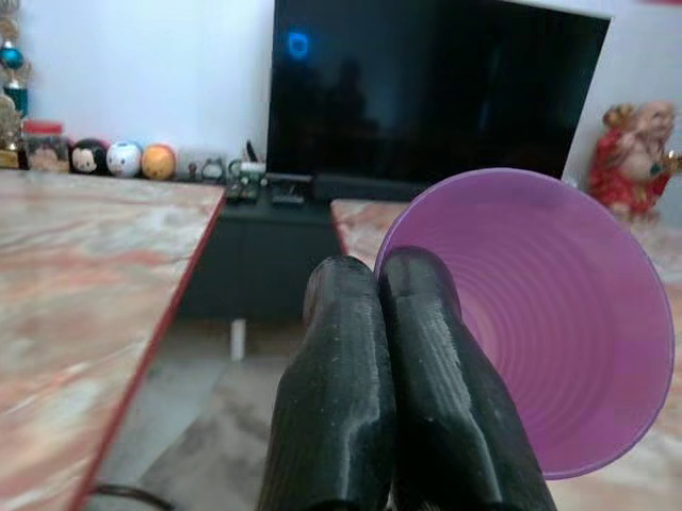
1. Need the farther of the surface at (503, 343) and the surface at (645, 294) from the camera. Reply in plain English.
Ranking the surface at (503, 343) and the surface at (645, 294) by depth, the farther comes out as the surface at (503, 343).
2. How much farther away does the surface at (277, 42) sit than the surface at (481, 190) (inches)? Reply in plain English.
Along the optical axis, the surface at (277, 42) lies beyond the surface at (481, 190) by 42.3 in.
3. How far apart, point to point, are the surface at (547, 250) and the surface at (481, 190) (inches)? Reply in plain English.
The distance separating the surface at (547, 250) and the surface at (481, 190) is roughly 1.4 in.
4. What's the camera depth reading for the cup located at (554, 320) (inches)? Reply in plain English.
Relative to the camera, the cup located at (554, 320) sits at a depth of 5.4 in.
